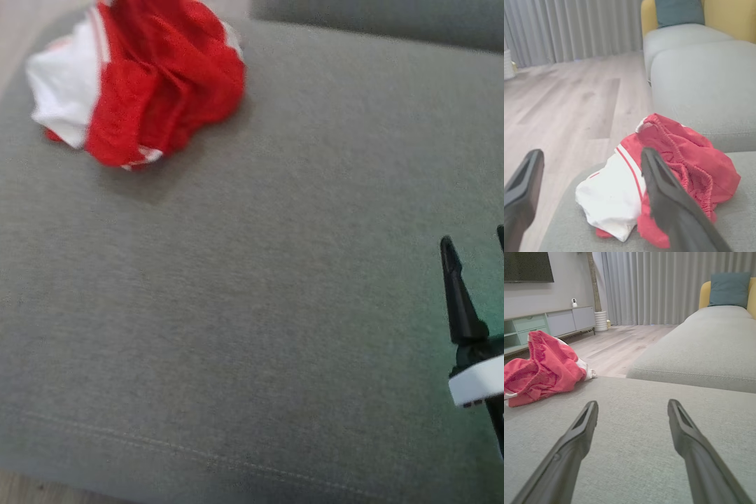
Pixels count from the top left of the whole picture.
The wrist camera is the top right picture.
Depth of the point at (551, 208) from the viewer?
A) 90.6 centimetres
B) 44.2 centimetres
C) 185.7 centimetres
A) 90.6 centimetres
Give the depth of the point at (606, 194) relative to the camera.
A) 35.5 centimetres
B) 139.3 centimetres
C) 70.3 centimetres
A) 35.5 centimetres
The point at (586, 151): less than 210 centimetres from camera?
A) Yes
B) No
A) Yes
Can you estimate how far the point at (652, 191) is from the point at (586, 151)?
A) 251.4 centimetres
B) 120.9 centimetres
B) 120.9 centimetres
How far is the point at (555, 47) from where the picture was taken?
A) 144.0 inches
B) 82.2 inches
A) 144.0 inches
